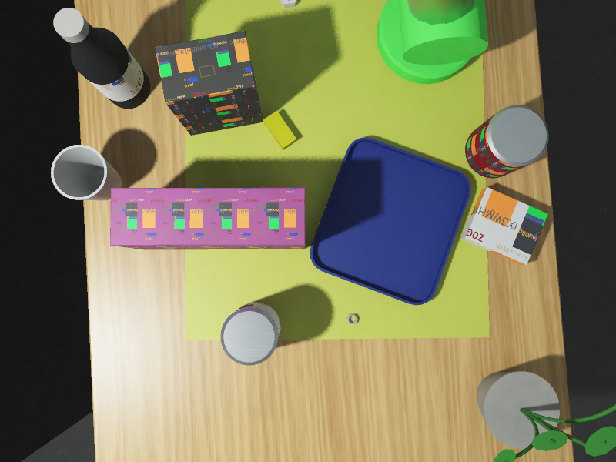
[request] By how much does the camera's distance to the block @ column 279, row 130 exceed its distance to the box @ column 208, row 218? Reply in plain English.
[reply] Close to 15.4 centimetres.
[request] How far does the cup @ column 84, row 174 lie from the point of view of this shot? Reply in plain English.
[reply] Roughly 84.9 centimetres.
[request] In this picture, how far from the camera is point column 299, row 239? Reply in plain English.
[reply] I'd estimate 70.9 centimetres.
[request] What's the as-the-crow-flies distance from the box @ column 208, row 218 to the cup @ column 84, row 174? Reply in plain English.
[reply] Straight line: 23.9 centimetres.
